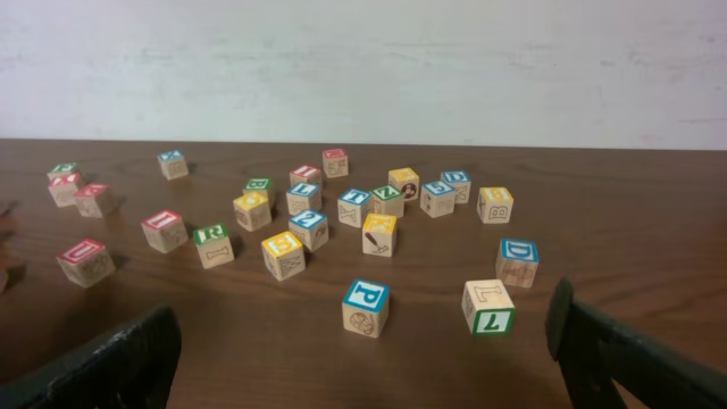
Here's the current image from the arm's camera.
When you look at this picture and think about how far things are from the camera, which would you say is nearer, the spot at pixel [694, 230] or the spot at pixel [128, 382]?
the spot at pixel [128, 382]

The spot at pixel [568, 143] and the spot at pixel [593, 260]: which is further from the camera?
the spot at pixel [568, 143]

Would the spot at pixel [284, 134] be more than 41 centimetres from the camera in this shot? True or false?
true

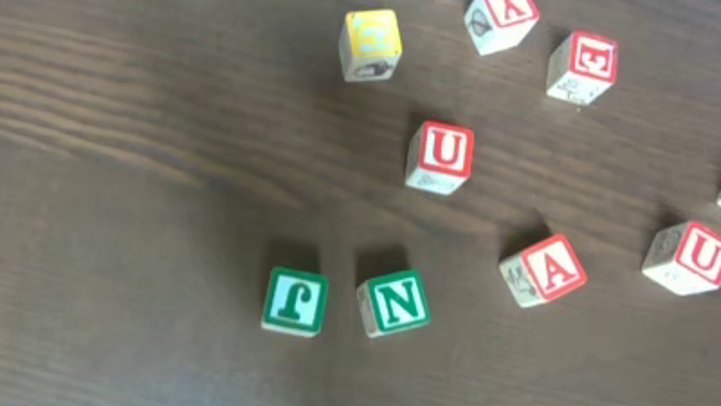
The spot at pixel [9, 213] and the spot at pixel [296, 38]: which is further from the camera?
the spot at pixel [296, 38]

Would the spot at pixel [346, 304] be more than 70 centimetres from the camera in this shot? True or false?
false

